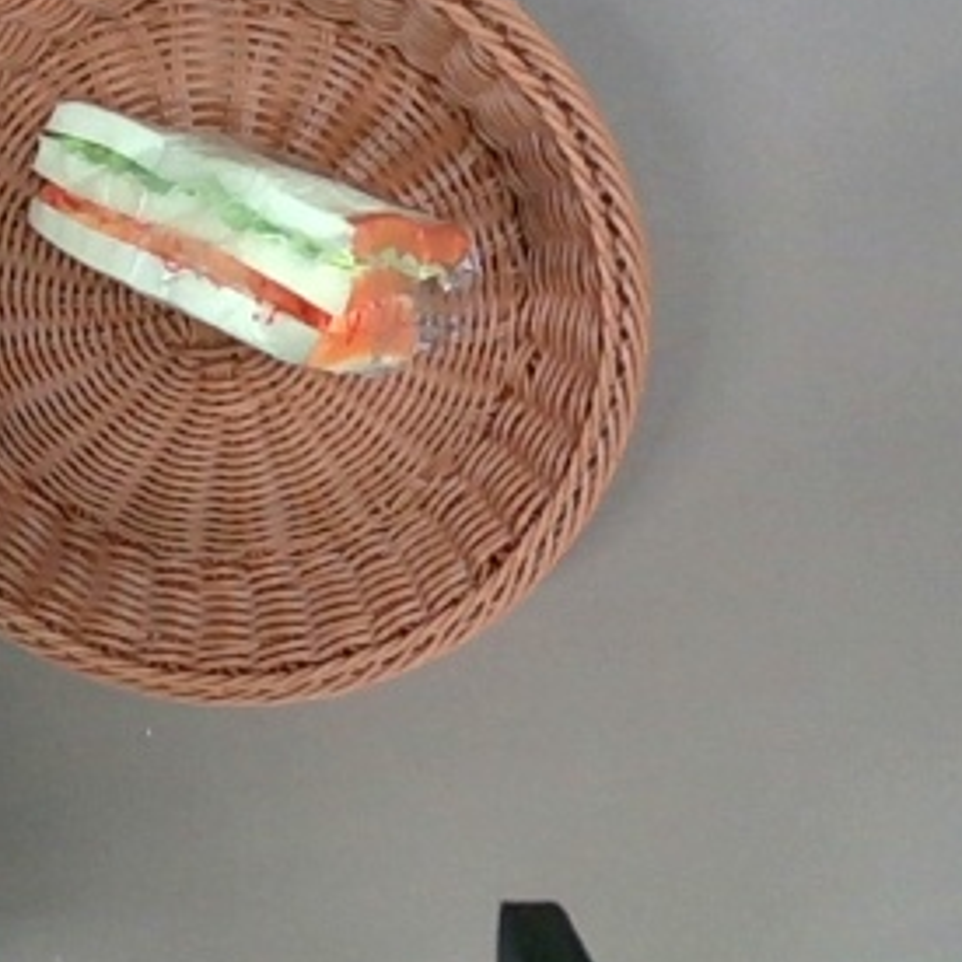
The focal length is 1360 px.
Q: Would a positive result for the width of the basket at (222,564) minus the width of the sandwich indicate a calculation mistake?
A: no
Q: If the basket at (222,564) were slid straight up to the top edge of the photo, would it still be in the right half?
A: no
Q: When resizing the outline of the basket at (222,564) to match the sandwich, would a scale factor below 1 be an error?
A: no
Q: Between saying the basket at (222,564) is on the photo's right and saying it is on the photo's left, which is accurate, the first or the second?
A: the second
